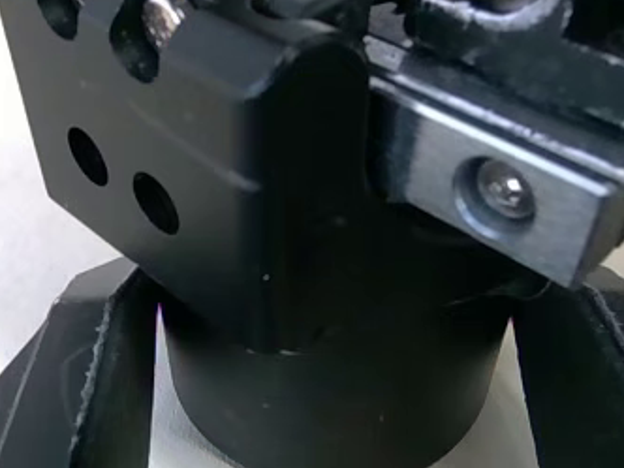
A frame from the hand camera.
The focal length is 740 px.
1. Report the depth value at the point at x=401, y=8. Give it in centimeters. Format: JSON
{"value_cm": 6.5}
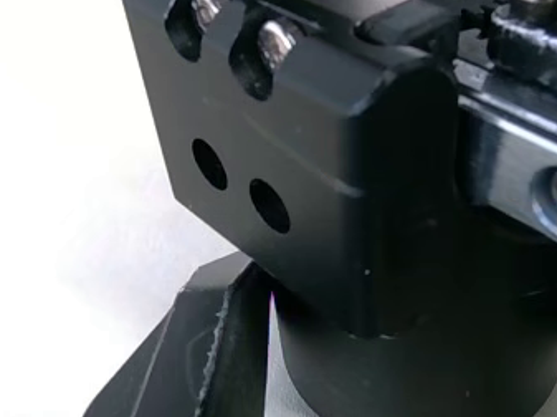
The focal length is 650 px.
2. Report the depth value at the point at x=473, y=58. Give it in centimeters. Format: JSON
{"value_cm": 5.9}
